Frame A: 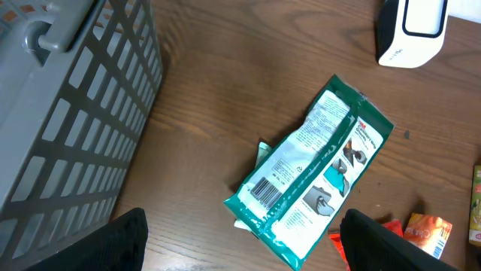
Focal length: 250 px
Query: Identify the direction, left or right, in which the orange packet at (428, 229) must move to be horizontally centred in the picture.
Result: left
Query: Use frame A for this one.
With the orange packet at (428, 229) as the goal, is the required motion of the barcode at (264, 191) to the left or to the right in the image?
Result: right
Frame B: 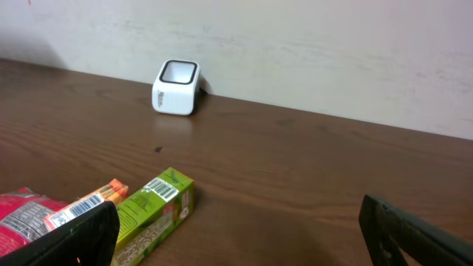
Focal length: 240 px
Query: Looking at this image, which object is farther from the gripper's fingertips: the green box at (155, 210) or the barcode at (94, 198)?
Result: barcode
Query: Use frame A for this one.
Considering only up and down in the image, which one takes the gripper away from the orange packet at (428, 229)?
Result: up
